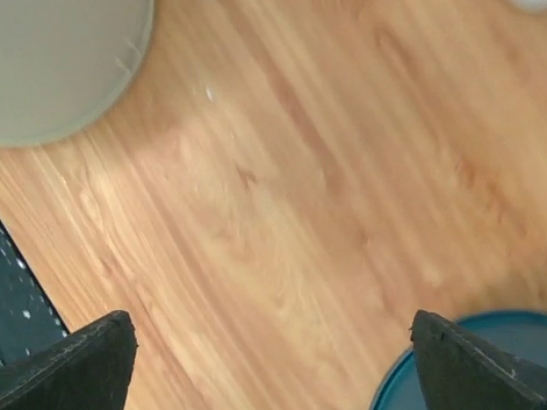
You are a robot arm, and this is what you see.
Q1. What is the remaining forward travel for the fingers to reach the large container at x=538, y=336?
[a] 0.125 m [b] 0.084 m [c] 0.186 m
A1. [a]

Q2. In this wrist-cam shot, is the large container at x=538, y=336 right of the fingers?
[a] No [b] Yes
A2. [b]

